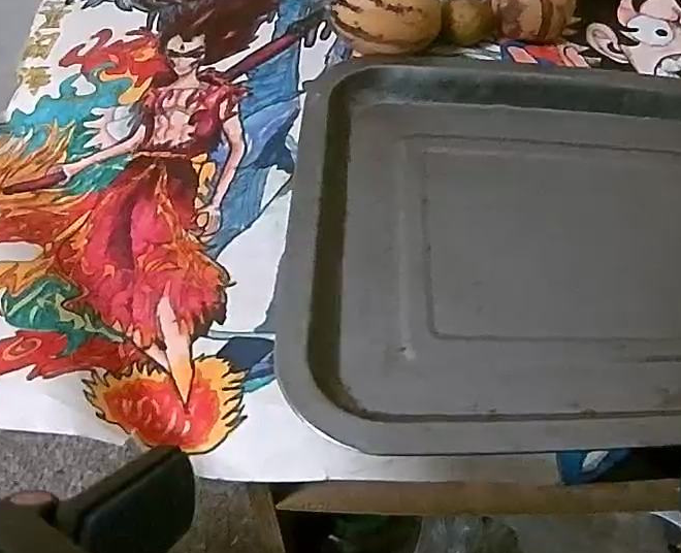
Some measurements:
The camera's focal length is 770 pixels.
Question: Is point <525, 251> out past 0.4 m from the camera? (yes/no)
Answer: No

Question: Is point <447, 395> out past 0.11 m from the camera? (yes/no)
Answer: Yes

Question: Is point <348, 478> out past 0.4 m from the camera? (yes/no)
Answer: No

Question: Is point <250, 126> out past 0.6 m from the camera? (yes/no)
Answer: No

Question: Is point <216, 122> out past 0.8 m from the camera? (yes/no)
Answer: No

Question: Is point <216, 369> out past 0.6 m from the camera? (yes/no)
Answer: No

